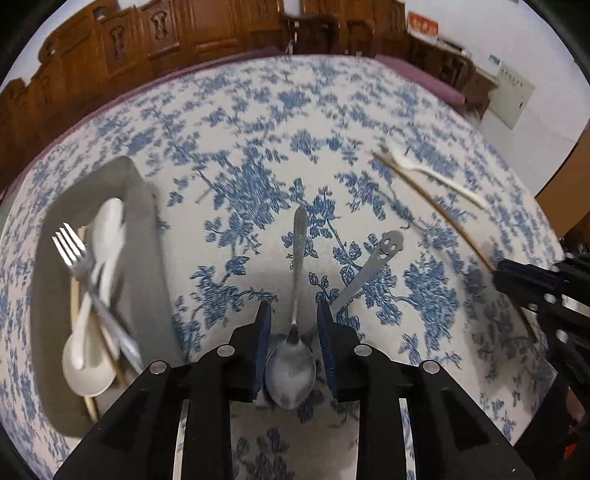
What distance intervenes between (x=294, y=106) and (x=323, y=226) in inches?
8.05

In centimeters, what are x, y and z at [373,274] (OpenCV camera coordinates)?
(5.7, 1.7, 15.7)

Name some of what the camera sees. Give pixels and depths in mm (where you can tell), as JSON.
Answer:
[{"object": "smiley-face handle", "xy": [373, 262], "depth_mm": 160}, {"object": "grey tray", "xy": [144, 258], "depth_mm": 126}, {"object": "metal fork", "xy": [74, 251]}, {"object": "metal spoon", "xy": [293, 355], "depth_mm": 114}]

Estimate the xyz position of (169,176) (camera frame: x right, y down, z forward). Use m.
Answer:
(-0.130, -0.078, 0.201)

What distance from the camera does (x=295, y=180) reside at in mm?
198

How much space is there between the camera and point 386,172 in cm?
20.9

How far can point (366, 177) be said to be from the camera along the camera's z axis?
204 mm

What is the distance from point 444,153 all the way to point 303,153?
202 mm

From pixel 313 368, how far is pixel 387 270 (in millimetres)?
91

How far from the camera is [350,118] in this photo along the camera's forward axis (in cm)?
25.8

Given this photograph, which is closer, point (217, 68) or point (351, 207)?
point (351, 207)

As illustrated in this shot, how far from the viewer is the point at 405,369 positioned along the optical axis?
0.229 ft

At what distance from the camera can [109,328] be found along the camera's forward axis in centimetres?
12.0

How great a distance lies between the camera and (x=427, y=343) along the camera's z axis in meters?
0.134

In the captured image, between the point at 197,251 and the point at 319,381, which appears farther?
the point at 197,251

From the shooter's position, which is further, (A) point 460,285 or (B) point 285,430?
(A) point 460,285

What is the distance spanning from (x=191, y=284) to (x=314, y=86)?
0.356 meters

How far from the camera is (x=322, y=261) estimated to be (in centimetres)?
16.2
